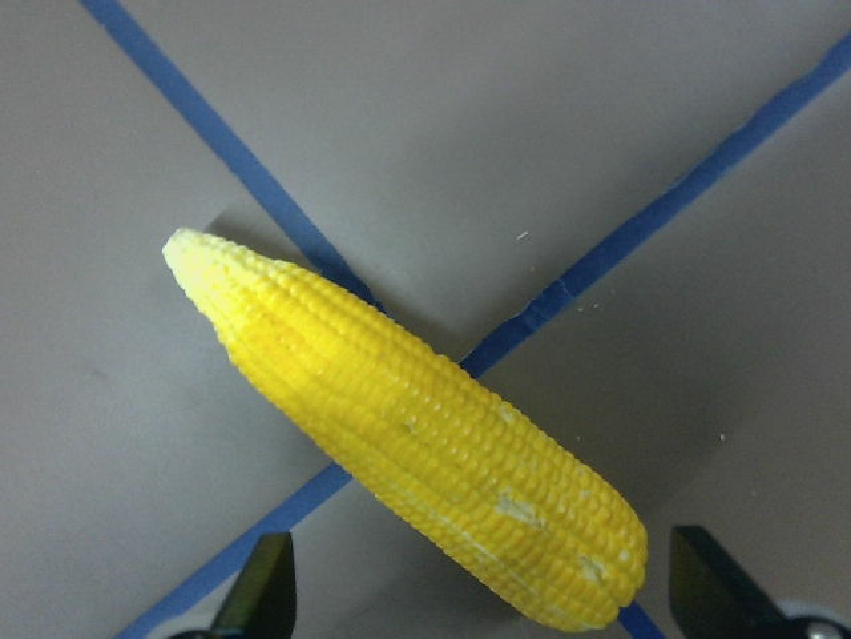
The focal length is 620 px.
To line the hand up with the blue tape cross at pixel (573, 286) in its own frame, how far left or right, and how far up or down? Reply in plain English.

The alignment correction needed for the blue tape cross at pixel (573, 286) in the gripper's own frame is 1.5 inches right and 2.5 inches up.

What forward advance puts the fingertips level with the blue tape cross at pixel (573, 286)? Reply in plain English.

In the pointing direction, the distance still to close between the jaws and the blue tape cross at pixel (573, 286) is 2.8 inches.

